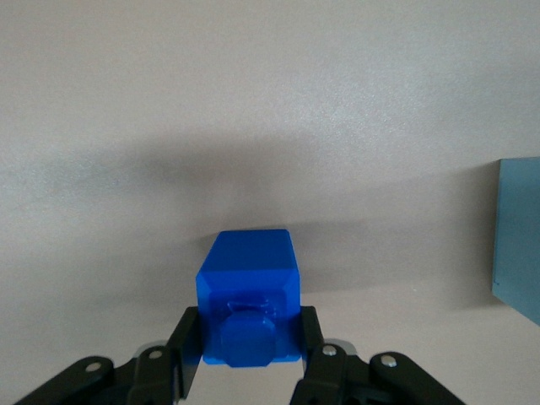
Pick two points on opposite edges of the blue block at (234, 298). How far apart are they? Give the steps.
Physical size ≈ 4.4 cm
Edge pixels: (199, 300), (300, 296)
Size in pixels = √((300 - 199)² + (300 - 296)²) = 101 px
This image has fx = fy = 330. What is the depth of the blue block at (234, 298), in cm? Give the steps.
Distance = focal length × physical size / size in pixels = 330 × 4.4 / 101 = 14.4 cm
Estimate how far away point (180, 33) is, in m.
0.188
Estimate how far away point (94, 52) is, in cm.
19.0
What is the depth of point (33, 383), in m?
0.231
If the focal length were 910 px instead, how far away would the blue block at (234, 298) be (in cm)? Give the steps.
Distance = focal length × physical size / size in pixels = 910 × 4.4 / 101 = 39.6 cm
